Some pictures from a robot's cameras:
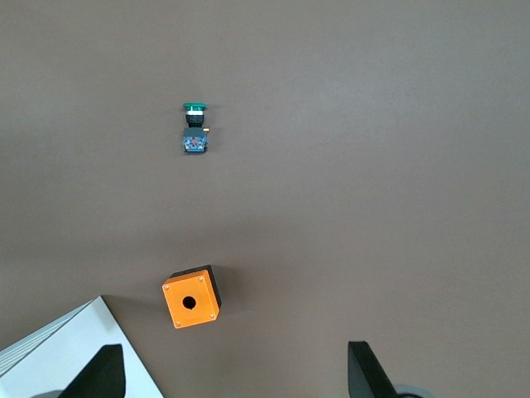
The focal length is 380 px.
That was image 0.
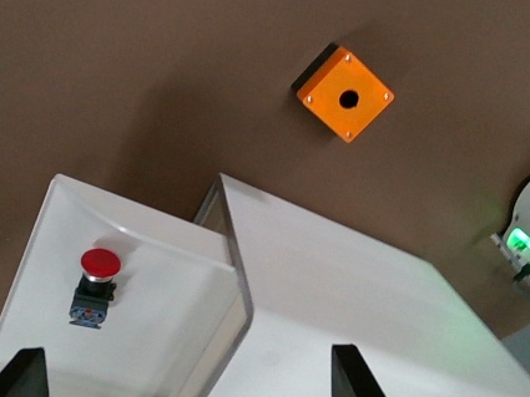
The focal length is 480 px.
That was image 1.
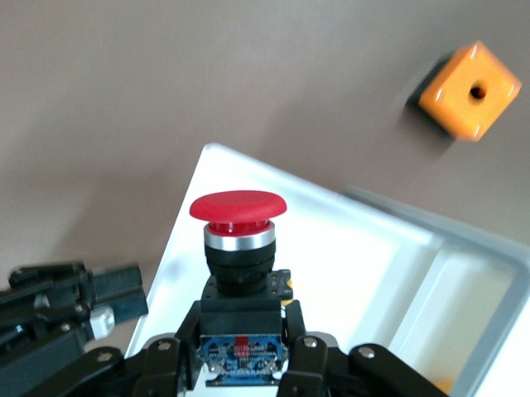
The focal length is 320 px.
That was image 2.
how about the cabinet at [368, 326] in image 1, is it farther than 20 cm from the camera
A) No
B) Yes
B
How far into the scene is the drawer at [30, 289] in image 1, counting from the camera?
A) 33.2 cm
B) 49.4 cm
B
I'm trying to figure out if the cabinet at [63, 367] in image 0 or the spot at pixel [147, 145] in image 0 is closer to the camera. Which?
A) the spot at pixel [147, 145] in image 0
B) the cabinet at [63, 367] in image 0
B
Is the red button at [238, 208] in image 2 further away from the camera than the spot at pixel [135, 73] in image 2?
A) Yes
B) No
B
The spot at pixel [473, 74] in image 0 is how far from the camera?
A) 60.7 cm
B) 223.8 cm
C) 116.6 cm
A
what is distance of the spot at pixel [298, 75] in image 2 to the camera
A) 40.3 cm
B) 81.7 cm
A
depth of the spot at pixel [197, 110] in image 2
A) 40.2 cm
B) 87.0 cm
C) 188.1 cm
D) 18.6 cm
A
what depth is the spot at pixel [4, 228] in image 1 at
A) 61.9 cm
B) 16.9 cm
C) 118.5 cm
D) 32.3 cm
A
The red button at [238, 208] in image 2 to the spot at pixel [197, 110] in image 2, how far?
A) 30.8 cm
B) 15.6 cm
A
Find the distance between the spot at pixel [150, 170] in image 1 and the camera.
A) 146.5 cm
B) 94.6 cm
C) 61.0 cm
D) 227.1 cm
C
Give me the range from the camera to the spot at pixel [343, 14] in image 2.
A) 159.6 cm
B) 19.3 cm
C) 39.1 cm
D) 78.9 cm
C
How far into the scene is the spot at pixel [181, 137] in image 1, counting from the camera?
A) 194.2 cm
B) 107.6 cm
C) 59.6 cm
C
